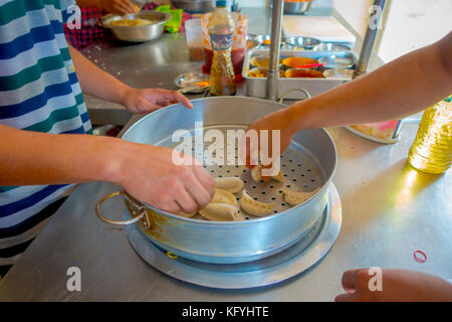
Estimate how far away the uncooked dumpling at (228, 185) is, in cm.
60.4
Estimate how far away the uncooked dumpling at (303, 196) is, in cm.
56.1
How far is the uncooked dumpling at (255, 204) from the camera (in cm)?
53.7
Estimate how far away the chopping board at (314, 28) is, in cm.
143.8
